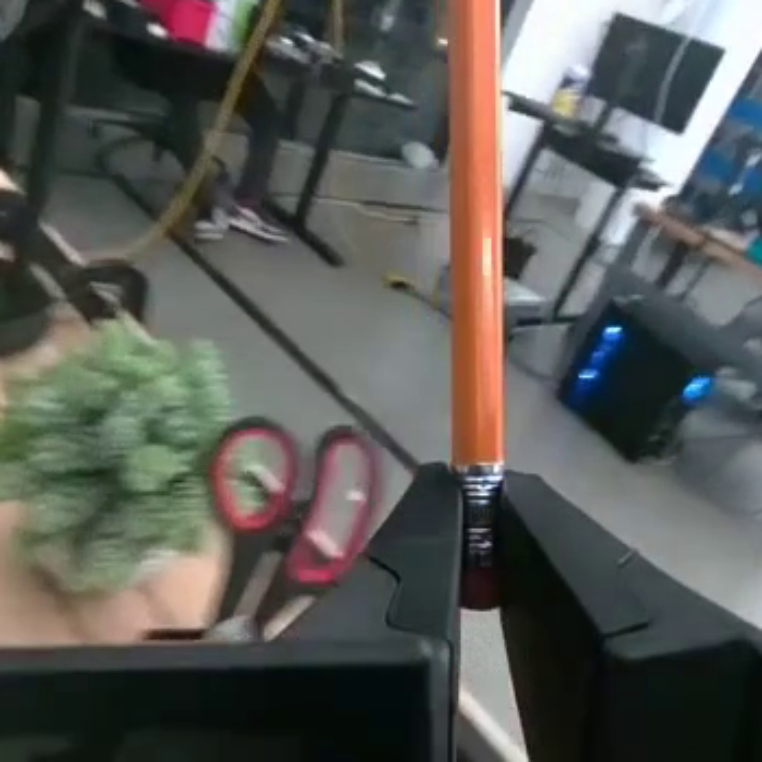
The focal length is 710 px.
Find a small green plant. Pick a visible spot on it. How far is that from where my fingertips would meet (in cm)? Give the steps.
Where the fingertips would meet: at (487, 486), depth ≈ 10.9 cm
Small green plant: at (90, 446), depth ≈ 33.3 cm
Forward = object depth − fingertip depth = 33.3 − 10.9 = 22.4 cm
Right of the fingertips ≈ -16.7 cm
Down from the fingertips ≈ 1.9 cm
Distance = √(forward² + right² + down²) = √(22.4² + (-16.7)² + 1.9²) = 28.0 cm
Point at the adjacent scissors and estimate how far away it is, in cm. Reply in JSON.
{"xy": [276, 520], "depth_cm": 28.7}
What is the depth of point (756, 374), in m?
2.622
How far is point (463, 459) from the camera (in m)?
0.101
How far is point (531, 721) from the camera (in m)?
0.080
